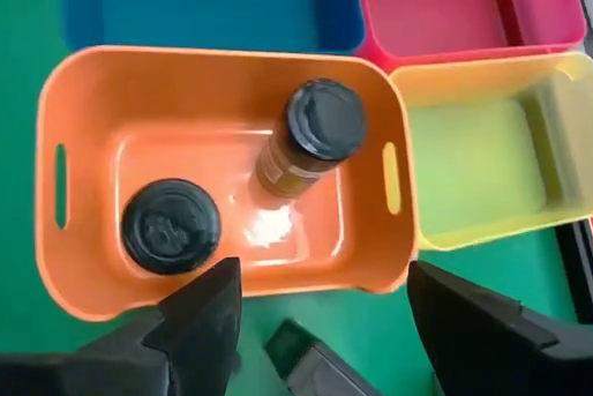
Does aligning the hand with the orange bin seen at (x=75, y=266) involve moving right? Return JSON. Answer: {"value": false}
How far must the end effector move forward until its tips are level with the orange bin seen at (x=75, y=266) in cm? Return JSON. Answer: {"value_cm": 8.6}
